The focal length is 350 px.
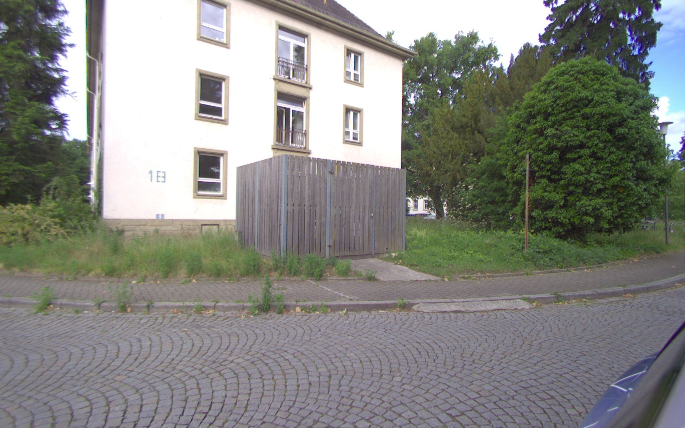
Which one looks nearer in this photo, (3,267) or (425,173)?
(3,267)

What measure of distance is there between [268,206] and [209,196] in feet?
28.5

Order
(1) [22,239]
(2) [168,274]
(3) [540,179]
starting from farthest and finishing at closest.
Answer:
(3) [540,179], (1) [22,239], (2) [168,274]

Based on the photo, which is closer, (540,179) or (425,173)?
(540,179)

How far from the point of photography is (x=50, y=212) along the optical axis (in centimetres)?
1232

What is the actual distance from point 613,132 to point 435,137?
1325 cm

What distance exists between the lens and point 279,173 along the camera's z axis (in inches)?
337

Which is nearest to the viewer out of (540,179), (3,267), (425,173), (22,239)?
(3,267)

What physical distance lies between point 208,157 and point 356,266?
14.3 meters

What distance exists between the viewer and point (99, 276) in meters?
7.58

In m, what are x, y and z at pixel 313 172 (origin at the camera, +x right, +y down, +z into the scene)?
(-0.61, -0.90, 8.78)

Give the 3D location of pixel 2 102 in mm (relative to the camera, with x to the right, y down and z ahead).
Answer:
(-11751, -3605, 12399)

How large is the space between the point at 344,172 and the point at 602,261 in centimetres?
793

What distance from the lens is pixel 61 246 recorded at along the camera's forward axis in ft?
32.4

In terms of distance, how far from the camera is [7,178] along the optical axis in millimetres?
11897

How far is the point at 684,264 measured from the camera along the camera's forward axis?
10.8 metres

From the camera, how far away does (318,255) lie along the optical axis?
777 cm

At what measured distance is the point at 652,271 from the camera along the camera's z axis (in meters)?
9.46

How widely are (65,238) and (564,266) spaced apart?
14.6 m

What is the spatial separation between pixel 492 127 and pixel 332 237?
12.4m

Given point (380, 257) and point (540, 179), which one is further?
point (540, 179)

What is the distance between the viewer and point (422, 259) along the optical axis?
8998 mm

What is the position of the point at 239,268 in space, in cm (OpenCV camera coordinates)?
(-214, 122, 766)
